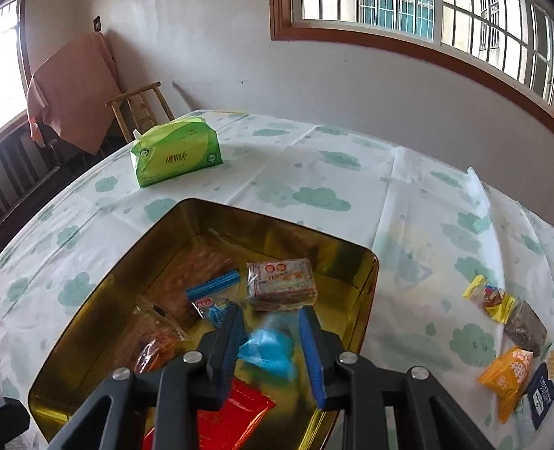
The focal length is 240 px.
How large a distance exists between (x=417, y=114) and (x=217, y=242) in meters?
1.064

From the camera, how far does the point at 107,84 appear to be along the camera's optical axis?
142.5 centimetres

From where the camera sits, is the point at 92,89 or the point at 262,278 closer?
the point at 262,278

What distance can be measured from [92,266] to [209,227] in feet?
0.496

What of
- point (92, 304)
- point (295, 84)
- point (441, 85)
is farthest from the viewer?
point (295, 84)

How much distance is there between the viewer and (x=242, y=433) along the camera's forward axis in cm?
10.2

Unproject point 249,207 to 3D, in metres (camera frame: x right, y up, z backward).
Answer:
(-0.031, 0.020, -0.276)

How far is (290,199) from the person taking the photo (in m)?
0.288

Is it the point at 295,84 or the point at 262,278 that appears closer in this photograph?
the point at 262,278

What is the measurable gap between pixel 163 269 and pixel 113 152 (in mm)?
2254

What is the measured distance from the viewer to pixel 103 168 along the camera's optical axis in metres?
0.396

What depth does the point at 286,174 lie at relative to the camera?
0.330 metres

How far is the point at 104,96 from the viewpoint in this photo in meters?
1.444

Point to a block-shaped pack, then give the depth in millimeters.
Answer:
(282, 283), 172 millimeters

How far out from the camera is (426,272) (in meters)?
0.205

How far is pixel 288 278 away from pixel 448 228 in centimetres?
22.9

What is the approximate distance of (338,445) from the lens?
10.2cm

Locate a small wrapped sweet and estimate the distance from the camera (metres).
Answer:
(268,351), 0.124 metres

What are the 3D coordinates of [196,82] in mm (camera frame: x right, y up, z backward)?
(-504, 931, -1292)
